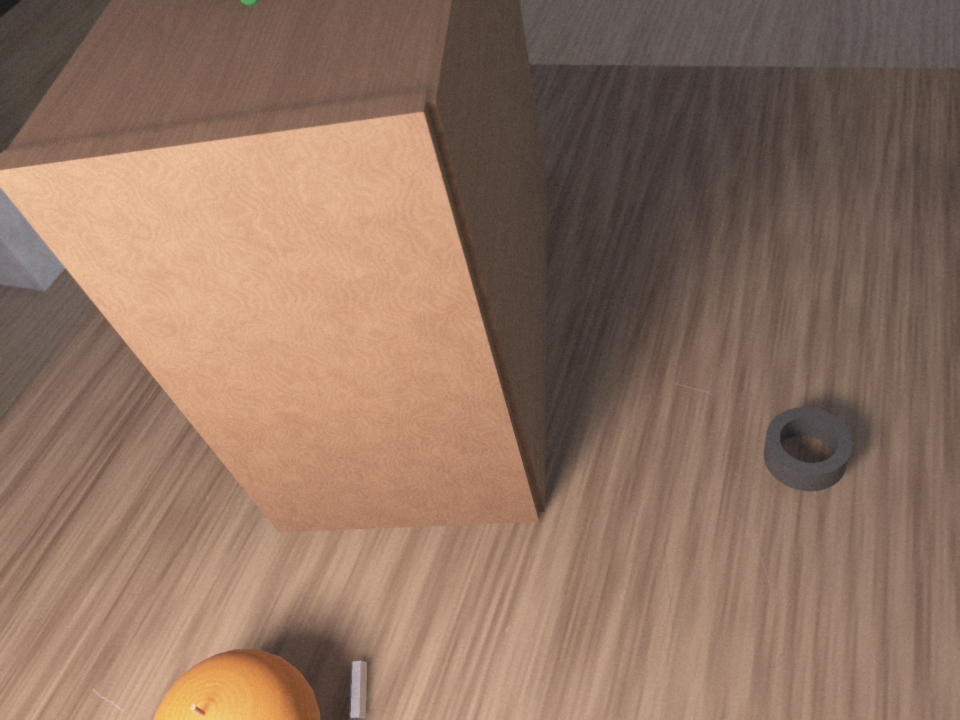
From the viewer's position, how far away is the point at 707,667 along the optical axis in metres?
0.424

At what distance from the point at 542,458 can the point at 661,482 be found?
0.075 metres

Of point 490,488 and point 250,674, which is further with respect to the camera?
point 490,488

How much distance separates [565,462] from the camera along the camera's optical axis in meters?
0.520

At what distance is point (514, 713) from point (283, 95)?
326 millimetres

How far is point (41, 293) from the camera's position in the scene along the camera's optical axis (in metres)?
1.825

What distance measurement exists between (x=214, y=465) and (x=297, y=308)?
0.261m

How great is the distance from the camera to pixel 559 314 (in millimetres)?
603

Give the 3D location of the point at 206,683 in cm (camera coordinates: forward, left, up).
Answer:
(39.1, 13.3, -15.7)

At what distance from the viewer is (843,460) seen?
463mm

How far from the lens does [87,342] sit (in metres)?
0.686

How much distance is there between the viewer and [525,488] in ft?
1.532

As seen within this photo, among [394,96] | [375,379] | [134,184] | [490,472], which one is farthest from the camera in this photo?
[490,472]

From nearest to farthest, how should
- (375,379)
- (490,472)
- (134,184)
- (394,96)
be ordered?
(394,96), (134,184), (375,379), (490,472)

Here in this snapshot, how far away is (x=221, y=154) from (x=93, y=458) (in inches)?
15.39

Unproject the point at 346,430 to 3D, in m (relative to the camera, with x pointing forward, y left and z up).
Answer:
(0.431, 0.071, -0.038)

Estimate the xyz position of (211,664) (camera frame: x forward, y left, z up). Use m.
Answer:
(0.403, 0.134, -0.152)

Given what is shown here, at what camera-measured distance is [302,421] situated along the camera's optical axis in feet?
1.399

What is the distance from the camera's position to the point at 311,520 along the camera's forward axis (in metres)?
0.513

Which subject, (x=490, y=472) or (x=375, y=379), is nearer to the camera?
(x=375, y=379)

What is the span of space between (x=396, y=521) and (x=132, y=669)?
0.590ft

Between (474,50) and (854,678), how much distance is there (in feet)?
1.183

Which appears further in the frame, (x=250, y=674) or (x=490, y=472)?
(x=490, y=472)
